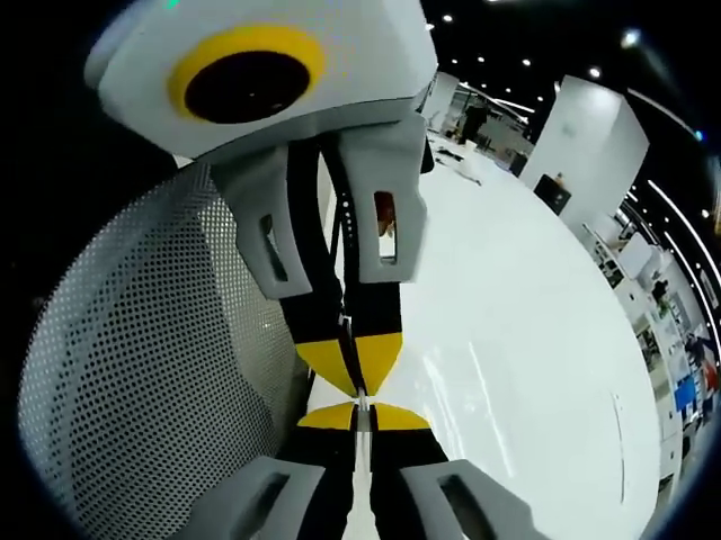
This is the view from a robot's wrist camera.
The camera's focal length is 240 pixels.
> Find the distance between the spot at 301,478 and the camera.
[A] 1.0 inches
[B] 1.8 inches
[B]
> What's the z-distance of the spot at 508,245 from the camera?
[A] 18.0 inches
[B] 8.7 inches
[A]
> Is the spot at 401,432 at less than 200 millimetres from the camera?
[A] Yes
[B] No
[A]
